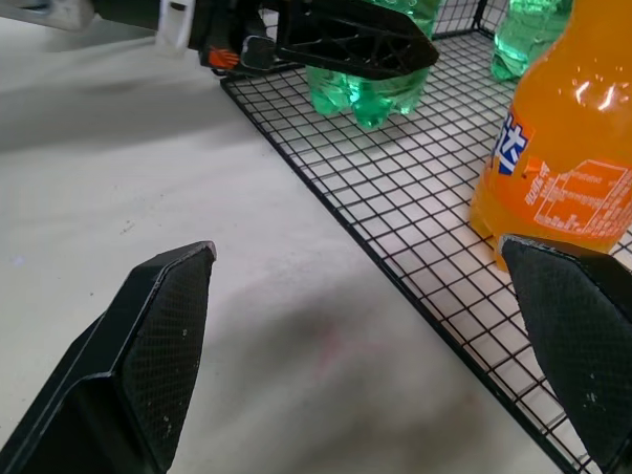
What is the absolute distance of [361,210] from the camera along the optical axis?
0.21 meters

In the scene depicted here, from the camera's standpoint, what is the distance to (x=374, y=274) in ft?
0.60

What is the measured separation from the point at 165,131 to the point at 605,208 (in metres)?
0.23

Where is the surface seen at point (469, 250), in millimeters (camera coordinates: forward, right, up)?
(201, 74, -6)

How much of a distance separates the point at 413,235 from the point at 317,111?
120 millimetres

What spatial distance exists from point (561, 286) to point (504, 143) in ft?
0.38

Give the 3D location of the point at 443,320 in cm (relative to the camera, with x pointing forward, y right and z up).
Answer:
(17.0, 5.3, -3.4)

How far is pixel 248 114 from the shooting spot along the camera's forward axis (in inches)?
10.42

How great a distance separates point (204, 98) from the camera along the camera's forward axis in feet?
0.92

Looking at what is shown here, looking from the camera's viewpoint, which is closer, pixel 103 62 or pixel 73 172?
pixel 73 172

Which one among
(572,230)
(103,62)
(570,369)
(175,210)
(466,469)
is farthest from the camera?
(103,62)

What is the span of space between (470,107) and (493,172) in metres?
0.14

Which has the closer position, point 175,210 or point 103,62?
point 175,210

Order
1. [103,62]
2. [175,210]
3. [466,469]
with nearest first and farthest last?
[466,469], [175,210], [103,62]

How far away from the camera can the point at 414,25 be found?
0.701 ft

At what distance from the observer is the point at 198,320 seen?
0.09 m

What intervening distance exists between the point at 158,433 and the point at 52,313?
0.11 m

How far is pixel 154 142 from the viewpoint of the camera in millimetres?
238

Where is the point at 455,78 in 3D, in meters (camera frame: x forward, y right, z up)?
(0.337, 0.114, 0.130)

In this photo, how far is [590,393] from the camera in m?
0.07

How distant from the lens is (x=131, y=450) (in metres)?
0.06

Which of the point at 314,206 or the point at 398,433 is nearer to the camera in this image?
the point at 398,433

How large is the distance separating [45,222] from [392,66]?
0.636ft
